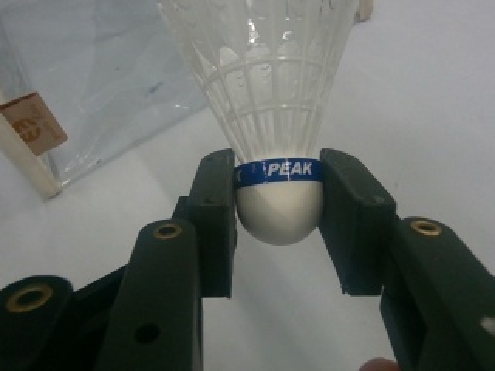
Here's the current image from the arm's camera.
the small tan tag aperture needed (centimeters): 1.7
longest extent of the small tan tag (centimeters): 3.0
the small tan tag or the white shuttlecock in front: white shuttlecock
